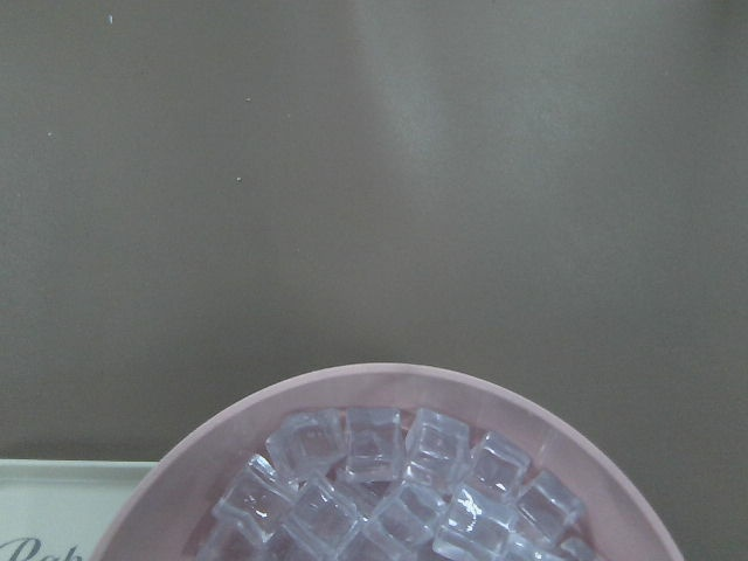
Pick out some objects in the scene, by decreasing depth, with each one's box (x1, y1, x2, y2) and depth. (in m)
white tray: [0, 459, 155, 561]; 0.264 m
clear ice cube: [344, 408, 404, 483]; 0.213 m
clear ice cube: [403, 408, 470, 494]; 0.213 m
clear ice cube: [284, 476, 362, 557]; 0.208 m
clear ice cube: [265, 409, 346, 483]; 0.208 m
clear ice cube: [369, 483, 445, 552]; 0.208 m
clear ice cube: [466, 431, 531, 500]; 0.208 m
clear ice cube: [213, 455, 296, 545]; 0.207 m
clear ice cube: [432, 485, 518, 561]; 0.204 m
clear ice cube: [517, 470, 586, 545]; 0.204 m
pink bowl: [92, 363, 684, 561]; 0.186 m

